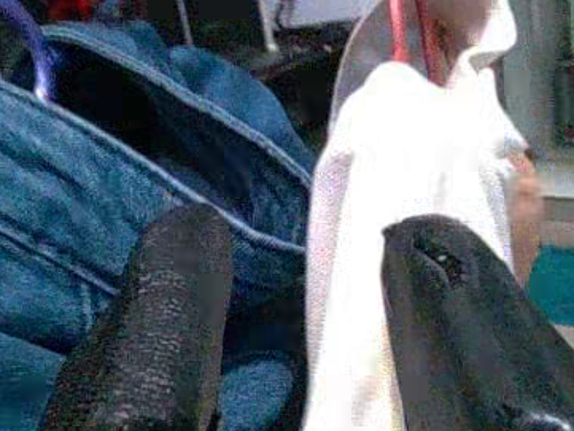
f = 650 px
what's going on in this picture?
two black gripper fingers are reaching toward a piece of blue denim and a white cloth, with parts of a purple and a red hanger showing at the top.

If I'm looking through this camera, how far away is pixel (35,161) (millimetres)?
136

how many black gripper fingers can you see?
there are two black gripper fingers.

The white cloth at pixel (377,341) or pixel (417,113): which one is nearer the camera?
white cloth at pixel (377,341)

